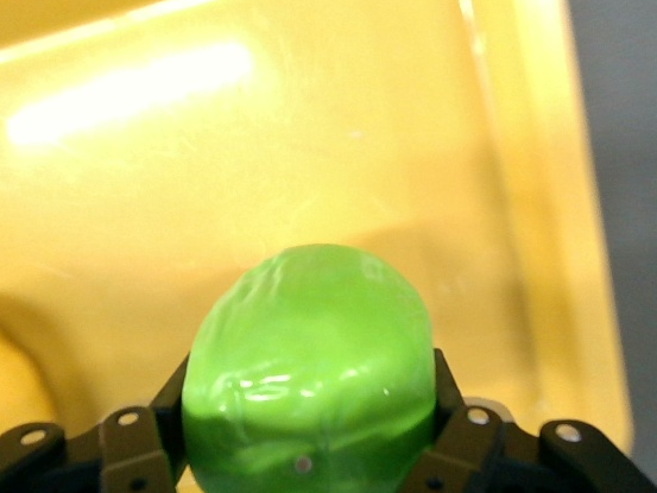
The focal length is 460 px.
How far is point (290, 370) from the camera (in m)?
0.10
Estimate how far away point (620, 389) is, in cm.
17.8
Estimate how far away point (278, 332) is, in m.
0.11
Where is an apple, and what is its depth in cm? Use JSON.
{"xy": [311, 353], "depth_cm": 10.5}
